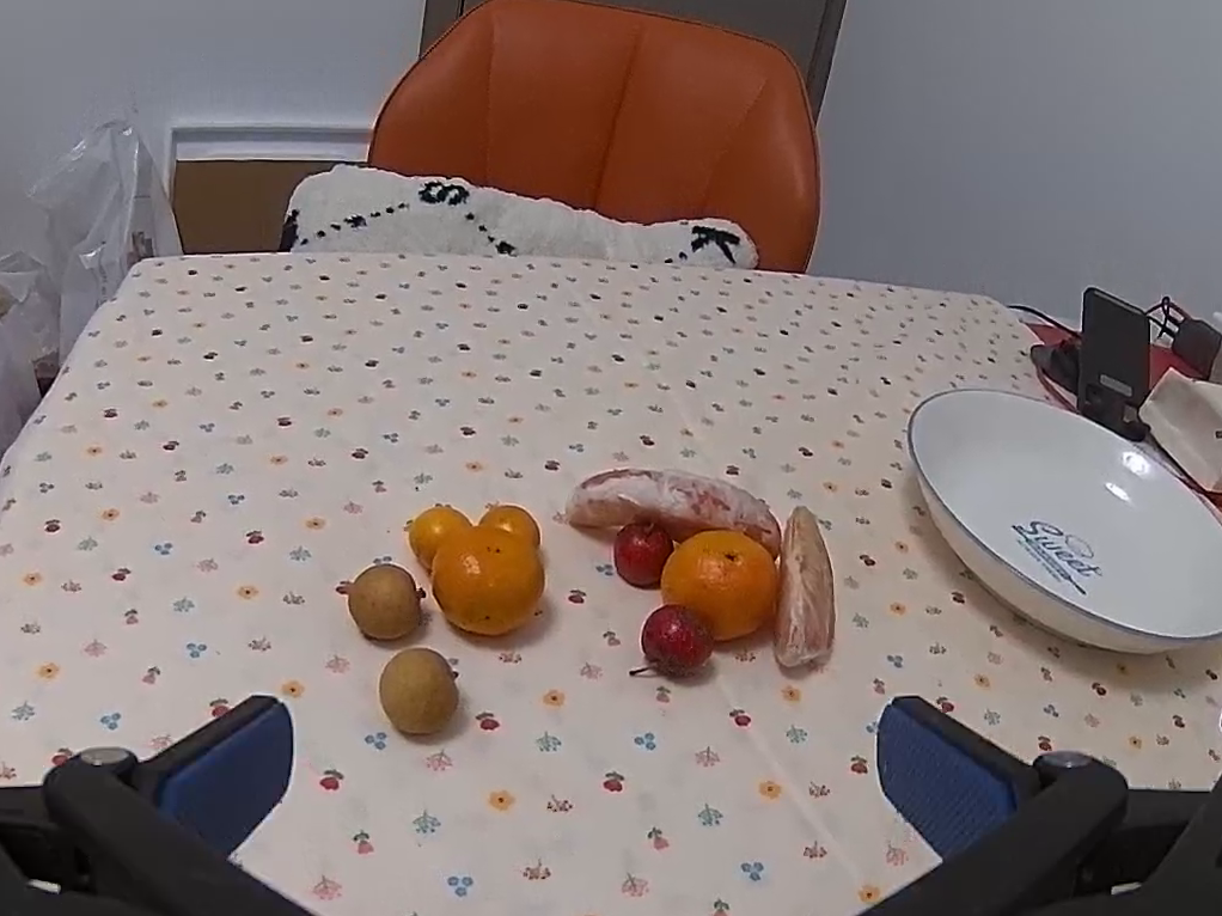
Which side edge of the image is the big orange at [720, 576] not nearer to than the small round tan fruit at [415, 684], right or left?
left
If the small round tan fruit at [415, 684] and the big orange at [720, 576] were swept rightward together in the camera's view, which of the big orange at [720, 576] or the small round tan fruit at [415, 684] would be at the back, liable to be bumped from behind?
the small round tan fruit
